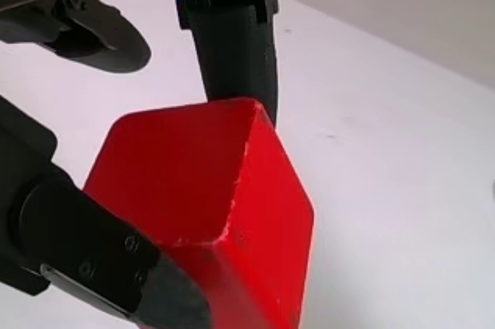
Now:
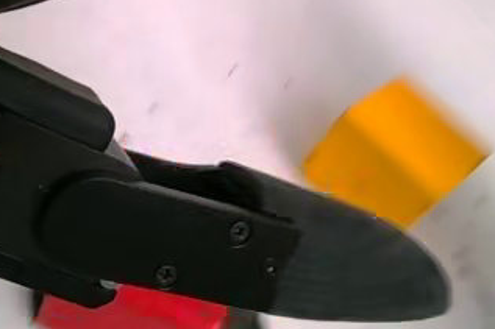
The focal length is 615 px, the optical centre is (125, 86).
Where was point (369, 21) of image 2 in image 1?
[327, 203]
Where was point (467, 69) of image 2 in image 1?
[420, 259]
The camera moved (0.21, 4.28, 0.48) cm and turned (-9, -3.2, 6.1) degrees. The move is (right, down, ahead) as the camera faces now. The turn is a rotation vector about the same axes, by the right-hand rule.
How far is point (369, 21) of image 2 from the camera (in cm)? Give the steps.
Same point in image 1: (327, 203)
Lens distortion: small
With the camera's turn undone = (327, 203) rotated by (9, 3.2, -6.1) degrees = (369, 83)
Shift in y = 83 - 21 = 62 px
Pixels from centre = 83 - 86 = -3 px
Depth = (focal length * move down - pixels from centre * move ahead) / shift = (615 * 4.28 - (-3) * 0.48) / 62 = (2632.2 - (-1.44)) / 62 = 2633.64 / 62 = 42.5 cm
